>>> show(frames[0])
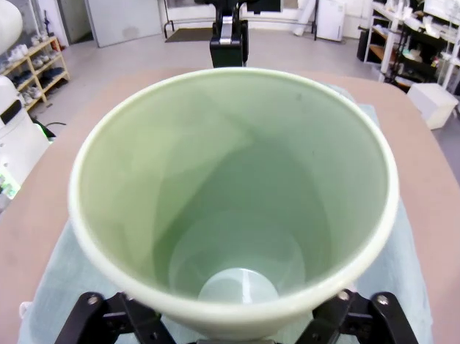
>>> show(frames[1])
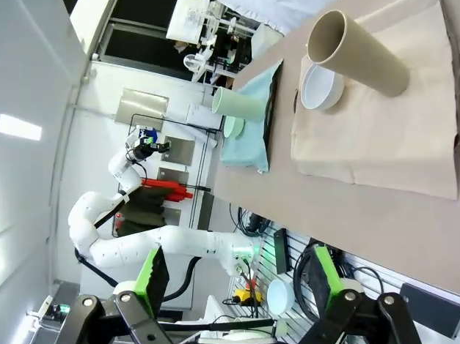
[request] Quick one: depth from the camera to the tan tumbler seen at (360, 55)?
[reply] 0.29 meters
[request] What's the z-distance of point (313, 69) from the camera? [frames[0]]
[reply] 2.38 meters
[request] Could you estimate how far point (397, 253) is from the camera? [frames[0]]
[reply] 0.20 meters
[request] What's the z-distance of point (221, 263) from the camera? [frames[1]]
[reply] 1.03 meters
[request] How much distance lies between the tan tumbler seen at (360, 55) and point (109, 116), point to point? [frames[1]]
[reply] 4.21 meters
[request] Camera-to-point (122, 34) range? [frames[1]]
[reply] 3.86 meters
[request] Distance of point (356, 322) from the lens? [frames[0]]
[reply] 0.08 meters
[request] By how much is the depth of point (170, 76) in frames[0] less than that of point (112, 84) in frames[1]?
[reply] 3.40 meters
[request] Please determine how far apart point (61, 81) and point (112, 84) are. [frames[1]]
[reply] 0.96 meters
